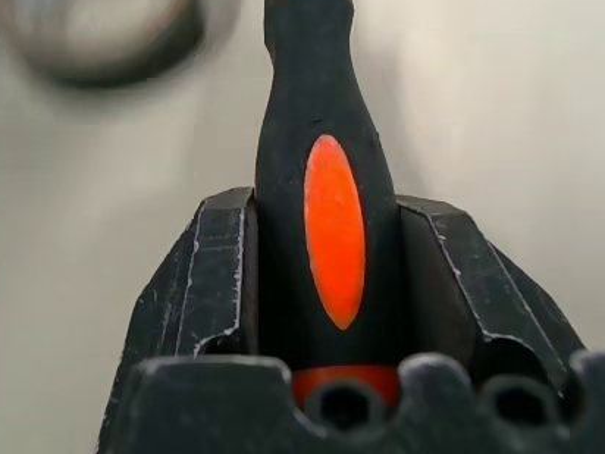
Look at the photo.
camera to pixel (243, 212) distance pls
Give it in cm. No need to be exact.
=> 8
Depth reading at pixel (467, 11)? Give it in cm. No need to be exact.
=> 13
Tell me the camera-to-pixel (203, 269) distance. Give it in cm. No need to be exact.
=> 7
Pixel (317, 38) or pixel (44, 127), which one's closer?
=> pixel (317, 38)
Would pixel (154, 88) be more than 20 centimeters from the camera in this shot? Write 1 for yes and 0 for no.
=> 0
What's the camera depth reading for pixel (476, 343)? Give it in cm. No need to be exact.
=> 7
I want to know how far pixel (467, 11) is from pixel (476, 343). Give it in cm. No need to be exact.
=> 10
